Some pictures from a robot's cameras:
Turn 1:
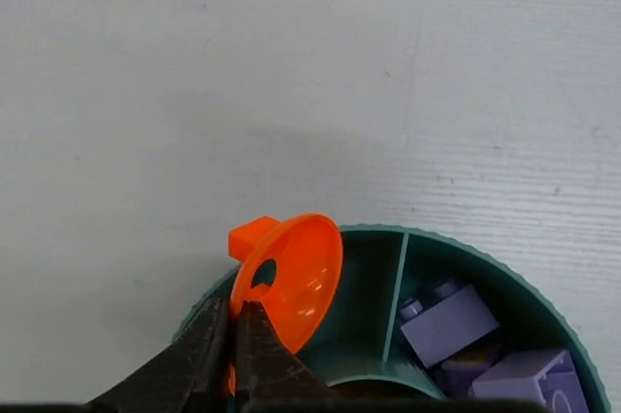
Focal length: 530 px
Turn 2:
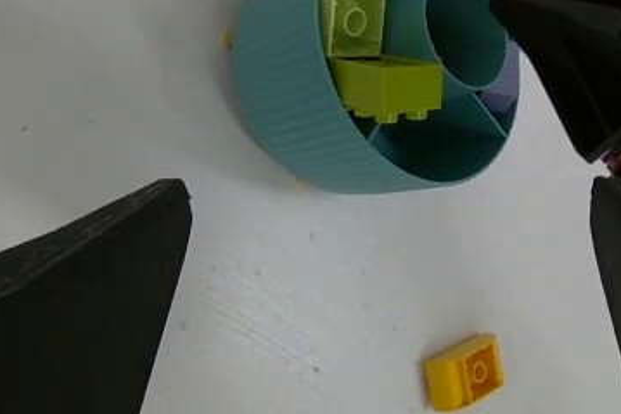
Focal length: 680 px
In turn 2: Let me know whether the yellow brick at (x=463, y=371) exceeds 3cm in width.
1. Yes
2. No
1. Yes
